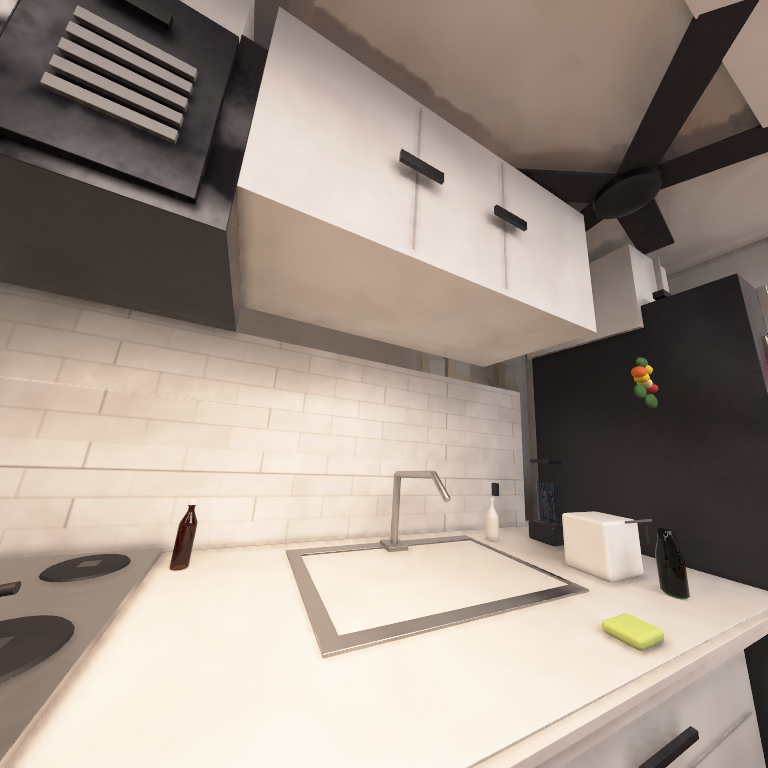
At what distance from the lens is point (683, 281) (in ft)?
6.891

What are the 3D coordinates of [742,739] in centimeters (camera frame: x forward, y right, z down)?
(99.2, 128.0, 127.0)

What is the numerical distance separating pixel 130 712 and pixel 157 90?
4.034ft

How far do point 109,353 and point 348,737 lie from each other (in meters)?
1.408

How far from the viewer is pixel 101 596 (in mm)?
721

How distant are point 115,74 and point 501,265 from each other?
120.7 cm

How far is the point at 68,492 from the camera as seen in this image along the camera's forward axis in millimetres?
989

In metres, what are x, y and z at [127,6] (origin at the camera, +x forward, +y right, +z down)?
(0.642, -0.593, -0.873)

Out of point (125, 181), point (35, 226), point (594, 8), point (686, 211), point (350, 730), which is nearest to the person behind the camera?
point (350, 730)

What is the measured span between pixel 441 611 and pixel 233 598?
601mm

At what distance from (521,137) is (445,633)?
6.471 ft

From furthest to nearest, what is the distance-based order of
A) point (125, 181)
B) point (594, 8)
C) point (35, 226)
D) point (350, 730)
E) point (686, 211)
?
point (686, 211) → point (594, 8) → point (35, 226) → point (125, 181) → point (350, 730)

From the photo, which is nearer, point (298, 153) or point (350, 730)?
point (350, 730)

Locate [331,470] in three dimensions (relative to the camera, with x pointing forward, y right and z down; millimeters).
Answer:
(1405, -266, 438)

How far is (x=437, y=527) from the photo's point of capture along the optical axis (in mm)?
1612

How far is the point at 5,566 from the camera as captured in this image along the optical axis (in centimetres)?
83.7

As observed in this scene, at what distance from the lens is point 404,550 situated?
50.19 inches

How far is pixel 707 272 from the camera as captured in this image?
1991 mm

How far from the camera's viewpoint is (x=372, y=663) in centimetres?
59.3

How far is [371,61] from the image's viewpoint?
109.7 centimetres

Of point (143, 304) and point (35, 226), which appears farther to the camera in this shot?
point (143, 304)

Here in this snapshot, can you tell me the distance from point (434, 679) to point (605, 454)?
1686mm
